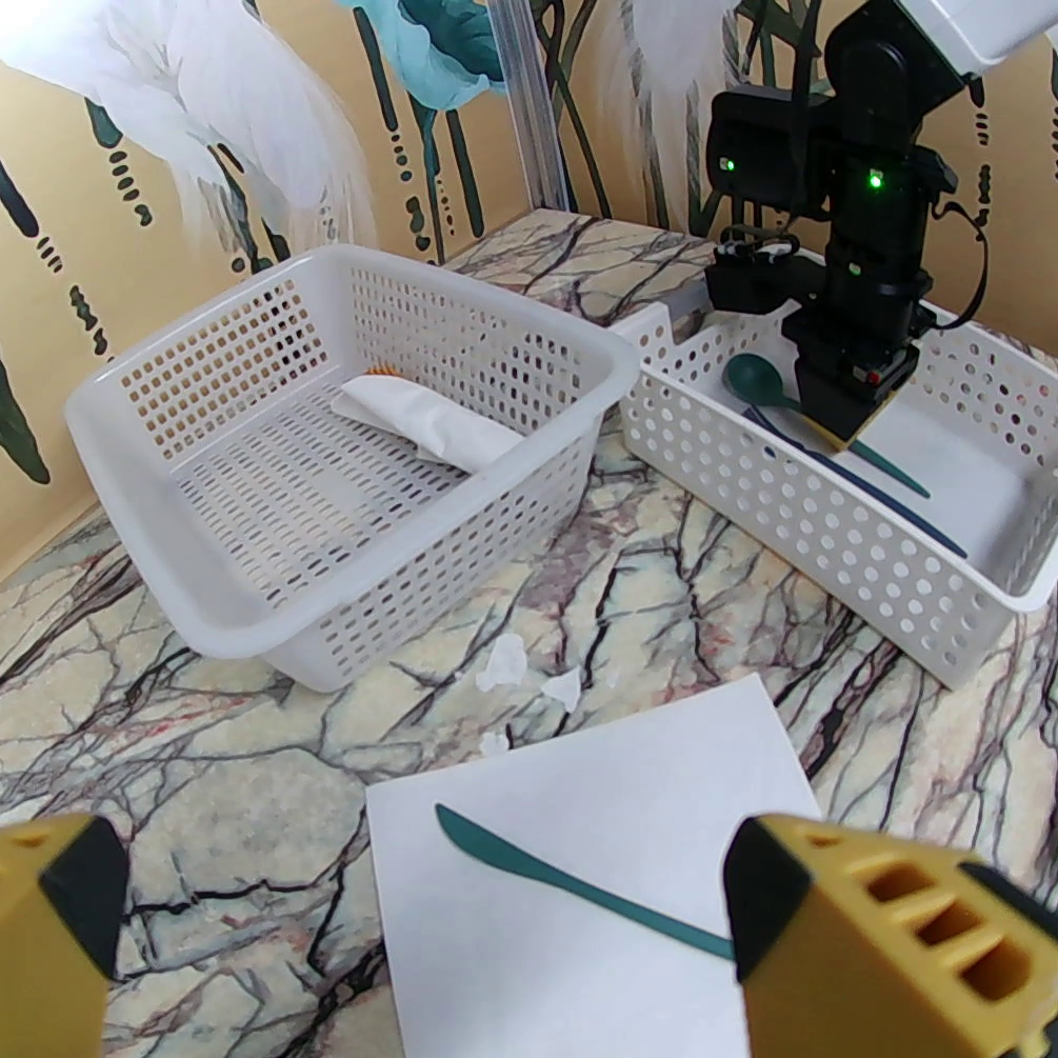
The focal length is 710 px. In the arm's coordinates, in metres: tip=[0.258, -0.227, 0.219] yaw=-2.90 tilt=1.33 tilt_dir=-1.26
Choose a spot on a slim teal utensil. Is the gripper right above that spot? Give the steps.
Slim teal utensil: at (573, 879)
Going straight down, the gripper lands at: (536, 1004)
Gap right in the image: about 0.021 m
Gap up in the image: about 0.055 m
Image right, in the arm's axes = (cos(yaw), sin(yaw)) = (cos(-2.90), sin(-2.90)) = (-0.971, -0.239)
Image up, in the arm's axes = (-sin(yaw), cos(yaw)) = (0.239, -0.971)
Move = gap right * image right + gap up * image up = 0.021 * (-0.971, -0.239) + 0.055 * (0.239, -0.971) = (-0.007, -0.058) m
Target = tip + move = (0.258, -0.227) + (-0.007, -0.058) = (0.251, -0.285) m
Length of the move = sqrt((-0.007)^2 + (-0.058)^2) = 0.058 m
Lined up (within 0.02 m)? 0.058 >= 0.02, so no
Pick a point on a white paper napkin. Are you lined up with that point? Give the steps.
White paper napkin: at (658, 759)
Going straight down, the gripper lands at: (536, 1004)
Gap right in the image: about 0.068 m
Gap up in the image: about 0.105 m
Image right, in the arm's axes = (cos(yaw), sin(yaw)) = (cos(-2.90), sin(-2.90)) = (-0.971, -0.239)
Image up, in the arm's axes = (-sin(yaw), cos(yaw)) = (0.239, -0.971)
Move = gap right * image right + gap up * image up = 0.068 * (-0.971, -0.239) + 0.105 * (0.239, -0.971) = (-0.041, -0.118) m
Target = tip + move = (0.258, -0.227) + (-0.041, -0.118) = (0.217, -0.345) m
Length of the move = sqrt((-0.041)^2 + (-0.118)^2) = 0.125 m
Lined up (within 0.02 m)? 0.125 >= 0.02, so no
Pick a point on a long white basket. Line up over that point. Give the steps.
Long white basket: at (815, 525)
Going straight down, the gripper lands at: (536, 1004)
Gap right in the image: about 0.172 m
Gap up in the image: about 0.182 m
Image right, in the arm's axes = (cos(yaw), sin(yaw)) = (cos(-2.90), sin(-2.90)) = (-0.971, -0.239)
Image up, in the arm's axes = (-sin(yaw), cos(yaw)) = (0.239, -0.971)
Move = gap right * image right + gap up * image up = 0.172 * (-0.971, -0.239) + 0.182 * (0.239, -0.971) = (-0.124, -0.218) m
Target = tip + move = (0.258, -0.227) + (-0.124, -0.218) = (0.134, -0.445) m
Length of the move = sqrt((-0.124)^2 + (-0.218)^2) = 0.251 m
Lined up before moving (within 0.02 m)? 0.251 >= 0.02, so no
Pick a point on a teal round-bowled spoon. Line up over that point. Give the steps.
Teal round-bowled spoon: at (752, 377)
Going straight down, the gripper lands at: (536, 1004)
Gap right in the image: about 0.204 m
Gap up in the image: about 0.342 m
Image right, in the arm's axes = (cos(yaw), sin(yaw)) = (cos(-2.90), sin(-2.90)) = (-0.971, -0.239)
Image up, in the arm's axes = (-sin(yaw), cos(yaw)) = (0.239, -0.971)
Move = gap right * image right + gap up * image up = 0.204 * (-0.971, -0.239) + 0.342 * (0.239, -0.971) = (-0.116, -0.381) m
Target = tip + move = (0.258, -0.227) + (-0.116, -0.381) = (0.142, -0.608) m
Length of the move = sqrt((-0.116)^2 + (-0.381)^2) = 0.398 m
Lined up before moving (within 0.02 m)? 0.398 >= 0.02, so no
